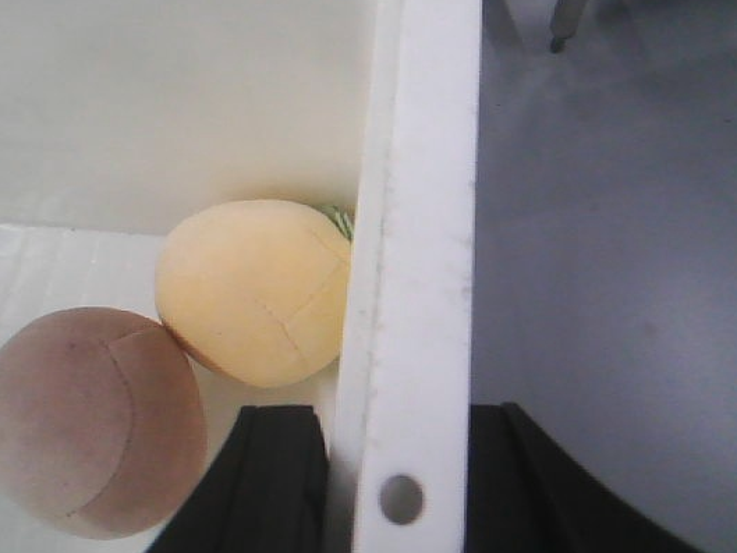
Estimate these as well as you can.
In this photo, of the spot at (226, 95) and the spot at (605, 387), the one closer to the camera is the spot at (226, 95).
As far as I can tell, the spot at (571, 530) is 8 cm from the camera.
Along the viewing axis, the spot at (695, 348) lies beyond the spot at (191, 385) by 94 cm.
The range from the camera to the spot at (552, 495) is 9 cm.
distance from the spot at (571, 530) to the spot at (695, 348) is roughly 127 cm
